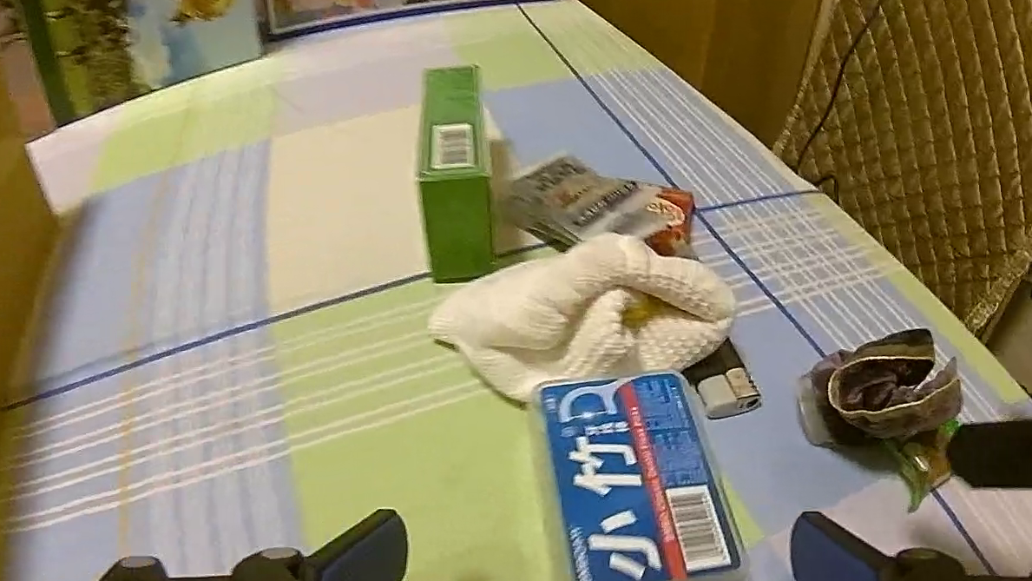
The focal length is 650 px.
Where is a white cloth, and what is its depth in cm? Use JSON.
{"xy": [571, 313], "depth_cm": 22.5}
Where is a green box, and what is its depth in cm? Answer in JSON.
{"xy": [450, 164], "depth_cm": 25.4}
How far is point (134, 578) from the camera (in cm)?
7.4
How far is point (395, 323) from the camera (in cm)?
27.2
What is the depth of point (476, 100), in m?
0.295
